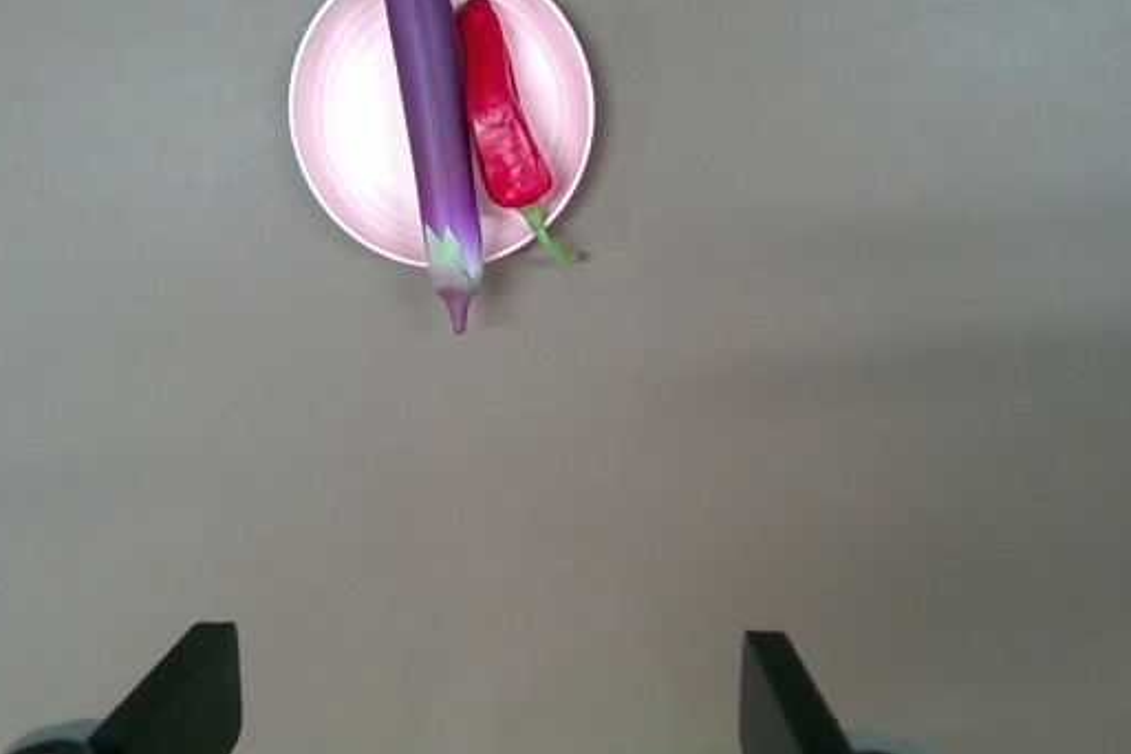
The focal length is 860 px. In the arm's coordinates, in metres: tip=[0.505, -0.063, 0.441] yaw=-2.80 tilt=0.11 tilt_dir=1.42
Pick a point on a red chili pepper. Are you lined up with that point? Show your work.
Red chili pepper: at (516, 173)
Going straight down, the gripper lands at: (564, 327)
Offset right in the picture ≈ -0.026 m
Offset up in the picture ≈ 0.105 m
Picture right, in the arm's axes = (cos(yaw), sin(yaw)) = (cos(-2.80), sin(-2.80)) = (-0.942, -0.335)
Picture up, in the arm's axes = (-sin(yaw), cos(yaw)) = (0.335, -0.942)
Move = offset right × picture right + offset up × picture up = -0.026 × (-0.942, -0.335) + 0.105 × (0.335, -0.942) = (0.060, -0.090) m
Goal = tip + move = (0.505, -0.063) + (0.060, -0.090) = (0.565, -0.153) m
Distance to move = √(0.060² + (-0.090)²) = 0.108 m
Lined up (within 0.02 m)? 0.108 ≥ 0.02, so no
